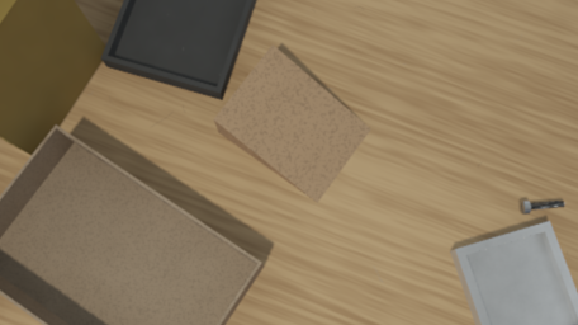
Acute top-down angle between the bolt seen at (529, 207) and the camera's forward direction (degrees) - 85 degrees
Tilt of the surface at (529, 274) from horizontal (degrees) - 0 degrees
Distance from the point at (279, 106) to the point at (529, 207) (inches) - 8.3 in
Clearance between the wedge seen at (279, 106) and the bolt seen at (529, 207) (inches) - 5.2 in
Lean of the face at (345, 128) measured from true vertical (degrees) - 71 degrees
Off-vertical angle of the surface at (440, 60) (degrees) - 90 degrees
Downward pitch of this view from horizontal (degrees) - 75 degrees
